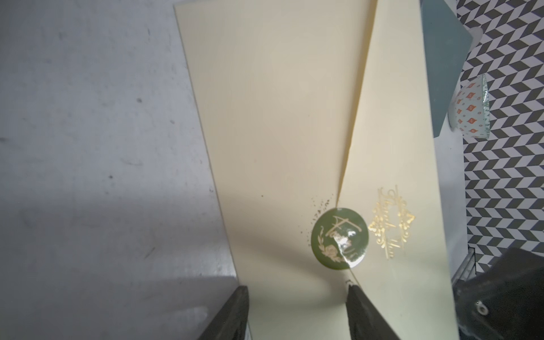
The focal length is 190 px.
<question>Which way must you shift to be aligned with the round green sticker near (339, 238): left or right?
A) left
B) right</question>
<answer>B</answer>
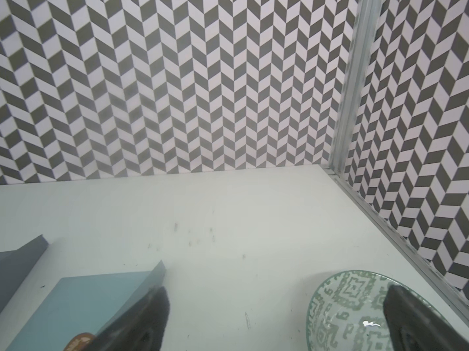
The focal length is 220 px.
<question>Which way must you shift to be aligned with the light blue envelope near (79, 305): left or right?
A) right
B) left</question>
<answer>B</answer>
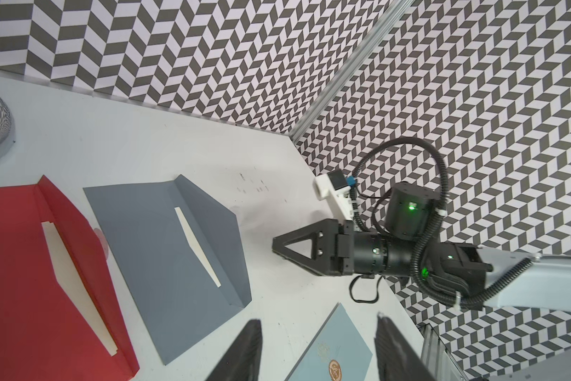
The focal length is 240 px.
<question>Which way must you shift to be aligned with the sealed light blue envelope near (333, 351): left or right?
A) right
B) left</question>
<answer>A</answer>
